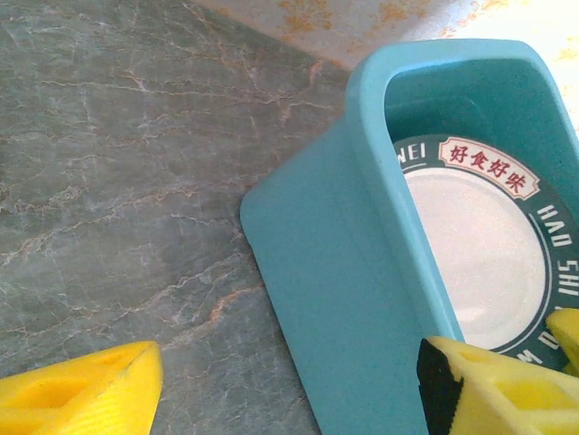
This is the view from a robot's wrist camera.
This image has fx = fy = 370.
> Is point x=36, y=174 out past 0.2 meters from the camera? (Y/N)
Y
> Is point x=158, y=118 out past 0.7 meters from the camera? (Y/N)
N
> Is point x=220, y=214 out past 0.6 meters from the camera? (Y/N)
N
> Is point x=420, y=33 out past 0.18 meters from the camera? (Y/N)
Y
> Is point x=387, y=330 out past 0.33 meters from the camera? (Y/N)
N
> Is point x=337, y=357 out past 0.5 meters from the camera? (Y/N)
N
